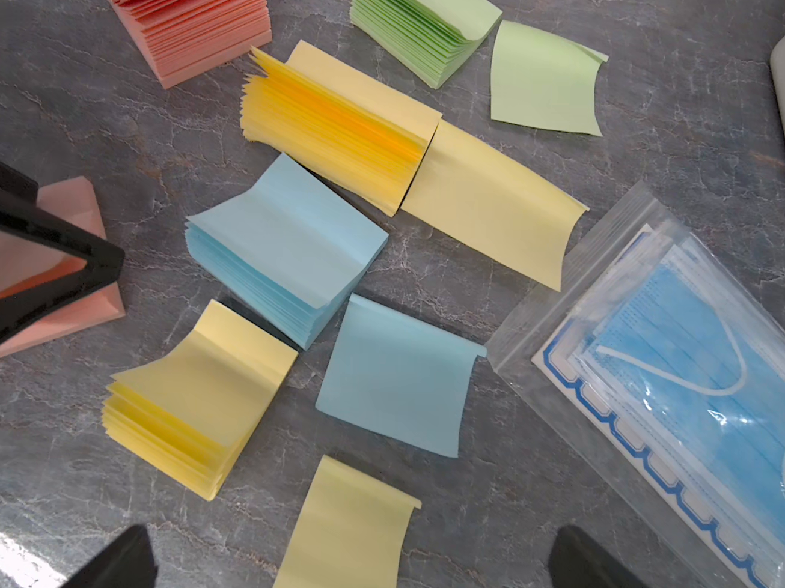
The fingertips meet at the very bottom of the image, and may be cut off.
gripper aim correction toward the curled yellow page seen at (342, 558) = left 1 cm, down 9 cm
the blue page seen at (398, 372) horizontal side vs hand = right
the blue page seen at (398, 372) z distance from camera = 23 cm
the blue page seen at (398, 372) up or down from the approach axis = down
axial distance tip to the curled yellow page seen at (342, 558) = 6 cm
